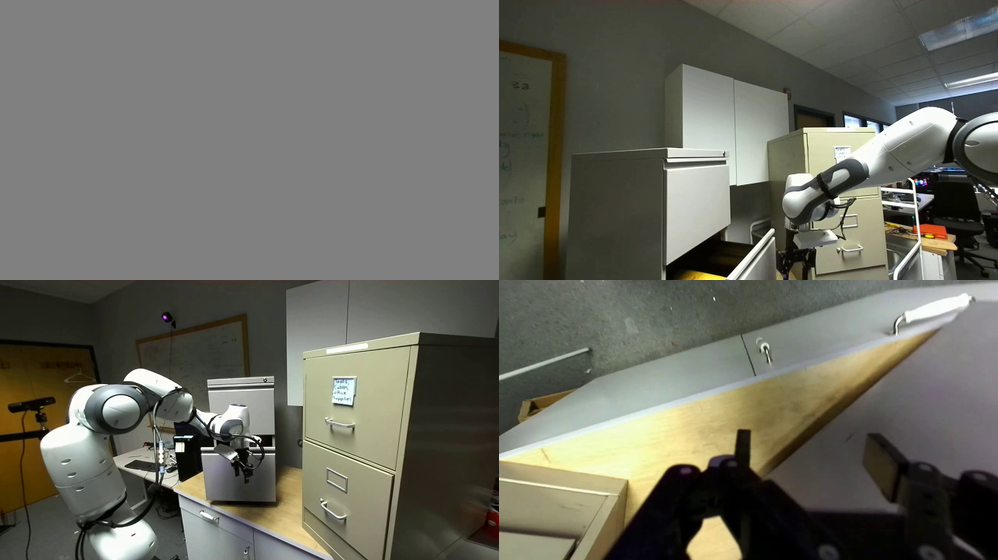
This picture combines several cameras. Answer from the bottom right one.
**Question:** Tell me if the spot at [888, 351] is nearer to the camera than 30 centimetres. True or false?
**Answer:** False.

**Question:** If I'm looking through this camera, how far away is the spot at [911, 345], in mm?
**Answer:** 404 millimetres.

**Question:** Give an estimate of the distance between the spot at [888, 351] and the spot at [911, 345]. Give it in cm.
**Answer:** 3.2 centimetres.

